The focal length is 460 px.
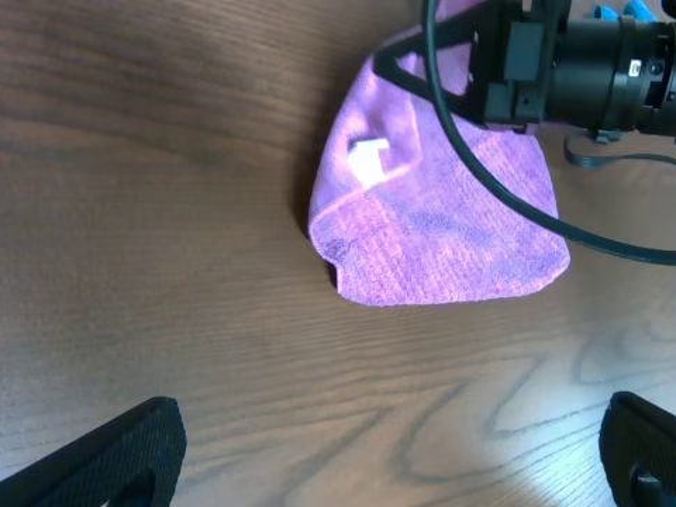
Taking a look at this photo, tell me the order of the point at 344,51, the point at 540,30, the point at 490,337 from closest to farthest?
the point at 540,30
the point at 344,51
the point at 490,337

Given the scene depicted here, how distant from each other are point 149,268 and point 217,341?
2.25 inches

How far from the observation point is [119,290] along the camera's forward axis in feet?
0.854

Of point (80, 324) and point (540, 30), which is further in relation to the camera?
point (80, 324)

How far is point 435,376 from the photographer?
0.359 metres

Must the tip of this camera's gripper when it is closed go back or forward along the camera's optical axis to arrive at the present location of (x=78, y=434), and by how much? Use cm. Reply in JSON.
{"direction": "forward", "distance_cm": 14.6}

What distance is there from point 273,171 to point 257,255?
60 mm

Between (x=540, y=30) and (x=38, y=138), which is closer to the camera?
(x=540, y=30)

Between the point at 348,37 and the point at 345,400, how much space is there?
0.282 meters

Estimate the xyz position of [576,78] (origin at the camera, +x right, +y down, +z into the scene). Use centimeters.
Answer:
(12.4, -9.1, 22.5)

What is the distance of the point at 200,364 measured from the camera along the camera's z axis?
27.4 centimetres

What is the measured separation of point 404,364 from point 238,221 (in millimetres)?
161

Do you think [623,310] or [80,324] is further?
[623,310]

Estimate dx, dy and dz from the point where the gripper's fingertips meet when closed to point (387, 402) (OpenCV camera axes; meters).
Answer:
(0.028, 0.075, 0.238)

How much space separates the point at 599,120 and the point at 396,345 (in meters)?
0.205

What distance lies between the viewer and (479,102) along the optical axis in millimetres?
243

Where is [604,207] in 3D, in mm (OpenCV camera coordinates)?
(329, -57, 531)

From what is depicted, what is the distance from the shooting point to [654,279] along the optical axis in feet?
1.859

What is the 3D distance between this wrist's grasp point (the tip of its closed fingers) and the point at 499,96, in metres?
0.198

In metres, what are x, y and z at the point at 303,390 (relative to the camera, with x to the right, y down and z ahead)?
(-0.022, 0.090, 0.303)

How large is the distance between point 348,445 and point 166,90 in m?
0.257

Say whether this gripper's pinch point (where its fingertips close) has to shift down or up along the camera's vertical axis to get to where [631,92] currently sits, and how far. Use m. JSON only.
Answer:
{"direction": "up", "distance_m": 0.117}

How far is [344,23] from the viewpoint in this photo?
14.64 inches

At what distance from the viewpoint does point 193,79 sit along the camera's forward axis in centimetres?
30.1

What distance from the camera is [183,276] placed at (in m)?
0.278

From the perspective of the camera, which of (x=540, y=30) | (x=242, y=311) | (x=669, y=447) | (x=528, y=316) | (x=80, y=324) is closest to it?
(x=669, y=447)

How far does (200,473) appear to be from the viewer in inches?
10.41
